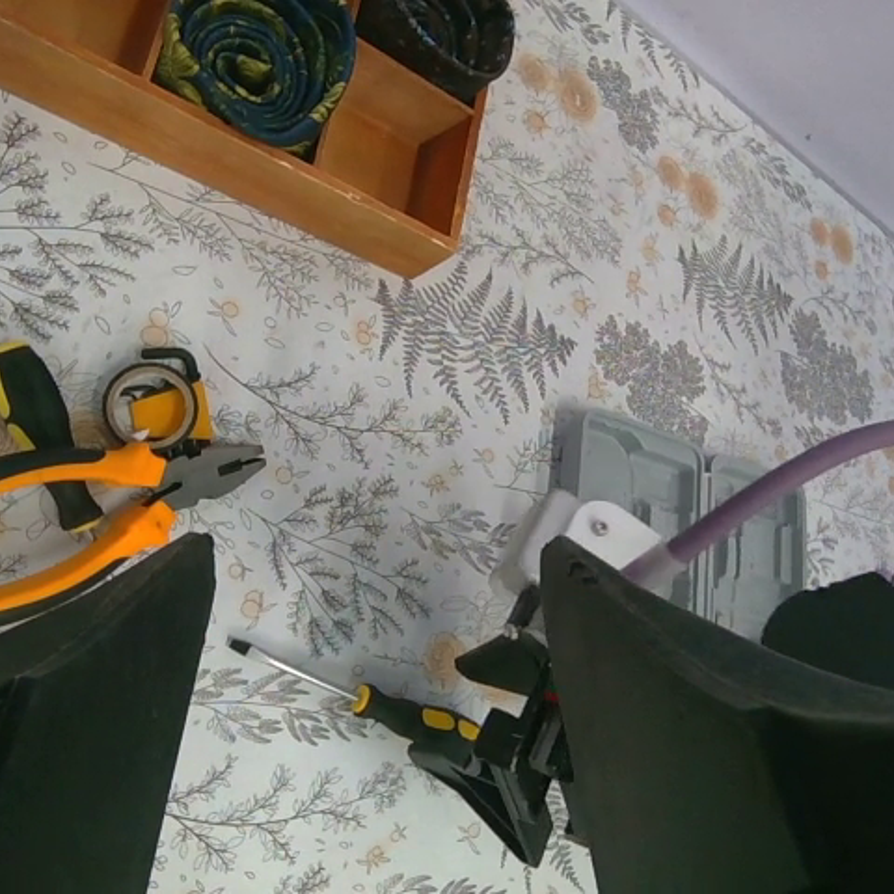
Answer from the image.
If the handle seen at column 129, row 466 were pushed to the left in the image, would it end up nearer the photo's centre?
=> no
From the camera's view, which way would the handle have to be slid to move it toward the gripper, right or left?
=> right
